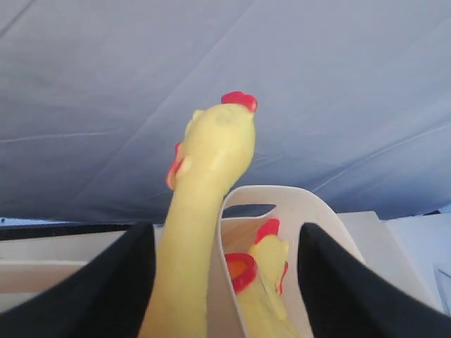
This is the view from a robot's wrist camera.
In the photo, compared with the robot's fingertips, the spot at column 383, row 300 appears lower.
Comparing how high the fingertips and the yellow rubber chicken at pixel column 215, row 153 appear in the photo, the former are lower.
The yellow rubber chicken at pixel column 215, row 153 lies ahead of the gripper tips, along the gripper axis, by 81 mm.
